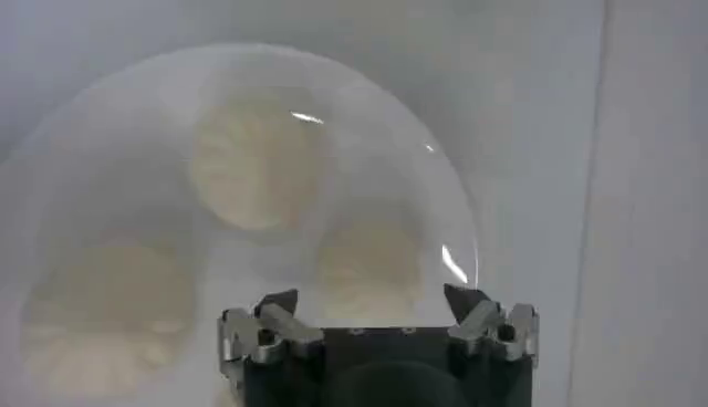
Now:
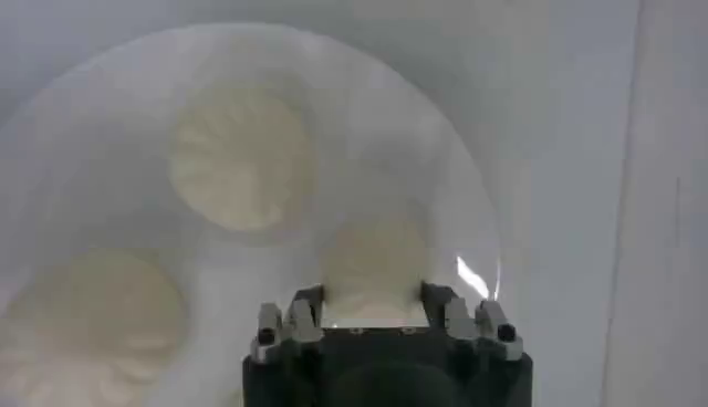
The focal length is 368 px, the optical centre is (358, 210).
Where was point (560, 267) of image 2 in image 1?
[532, 266]
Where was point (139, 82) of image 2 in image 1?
[163, 95]
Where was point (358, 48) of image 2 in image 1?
[353, 68]
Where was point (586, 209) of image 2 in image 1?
[554, 214]
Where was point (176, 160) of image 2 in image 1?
[192, 165]
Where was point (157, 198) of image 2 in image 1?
[174, 199]
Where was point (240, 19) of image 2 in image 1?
[250, 41]
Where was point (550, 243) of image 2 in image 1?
[523, 245]
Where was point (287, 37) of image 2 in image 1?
[293, 58]
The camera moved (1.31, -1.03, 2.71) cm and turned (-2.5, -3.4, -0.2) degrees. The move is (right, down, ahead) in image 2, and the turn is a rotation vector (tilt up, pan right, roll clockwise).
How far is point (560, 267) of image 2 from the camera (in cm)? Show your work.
In image 1: (532, 266)
Lens distortion: small
Corrected for the turn = (532, 266) rotated by (2.5, 3.4, 0.2) degrees = (558, 252)
Shift in y = 252 - 267 = -15 px
Pixels from centre = 252 - 210 = 42 px
Depth = (focal length * move down - pixels from centre * move ahead) / shift = (368 * (-1.03) - 42 * 2.71) / (-15) = (-379.04 - 113.82) / (-15) = -492.86 / (-15) = 32.9 cm
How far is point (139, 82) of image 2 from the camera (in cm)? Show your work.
In image 1: (163, 95)
Lens distortion: small
Corrected for the turn = (163, 95) rotated by (2.5, 3.4, 0.2) degrees = (188, 80)
Shift in x = 188 - 139 = 49 px
Pixels from centre = 188 - 358 = -170 px
Depth = (focal length * move right - pixels from centre * move ahead) / shift = (368 * 1.31 - (-170) * 2.71) / 49 = (482.08 - (-460.7)) / 49 = 942.78 / 49 = 19.2 cm
